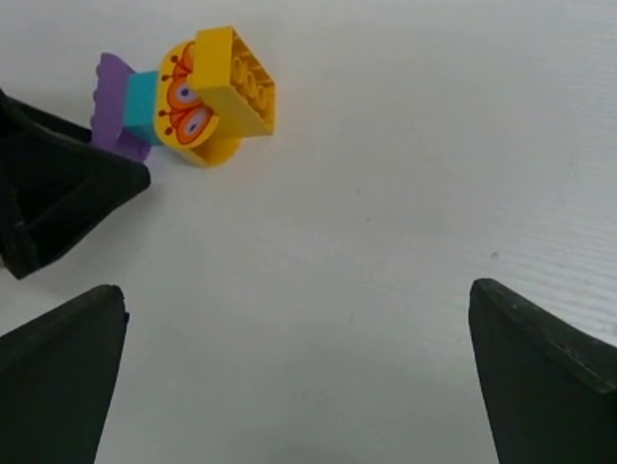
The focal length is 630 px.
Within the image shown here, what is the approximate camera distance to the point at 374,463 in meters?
0.30

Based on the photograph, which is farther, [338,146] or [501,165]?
[338,146]

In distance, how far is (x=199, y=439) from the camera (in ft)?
1.06

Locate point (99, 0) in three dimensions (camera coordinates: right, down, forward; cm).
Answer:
(-13.7, -15.1, 41.0)

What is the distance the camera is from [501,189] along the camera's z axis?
30.7 cm

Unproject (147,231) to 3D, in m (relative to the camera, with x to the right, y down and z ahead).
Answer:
(-0.091, -0.001, 0.360)

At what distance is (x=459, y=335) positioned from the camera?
29.8 cm

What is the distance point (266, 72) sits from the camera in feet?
1.10

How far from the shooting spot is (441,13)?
337mm

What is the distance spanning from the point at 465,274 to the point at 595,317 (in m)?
0.06

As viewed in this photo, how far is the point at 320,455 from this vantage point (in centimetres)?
30.5

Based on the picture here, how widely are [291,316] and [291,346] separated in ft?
0.05

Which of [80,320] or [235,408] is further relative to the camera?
[235,408]

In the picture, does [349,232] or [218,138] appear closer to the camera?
[349,232]

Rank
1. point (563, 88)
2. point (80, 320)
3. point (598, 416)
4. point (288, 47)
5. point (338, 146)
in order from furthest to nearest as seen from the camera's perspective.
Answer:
point (288, 47) → point (338, 146) → point (563, 88) → point (80, 320) → point (598, 416)

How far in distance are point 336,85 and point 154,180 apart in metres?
0.12

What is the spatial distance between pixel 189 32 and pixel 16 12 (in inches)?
5.48

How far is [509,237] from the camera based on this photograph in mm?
301

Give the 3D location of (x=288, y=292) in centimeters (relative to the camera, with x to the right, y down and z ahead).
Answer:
(-1.0, 3.1, 32.8)

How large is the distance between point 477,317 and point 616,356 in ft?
0.16

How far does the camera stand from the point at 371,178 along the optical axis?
0.33 metres

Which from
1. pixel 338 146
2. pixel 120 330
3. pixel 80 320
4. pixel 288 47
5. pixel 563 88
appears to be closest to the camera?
pixel 80 320
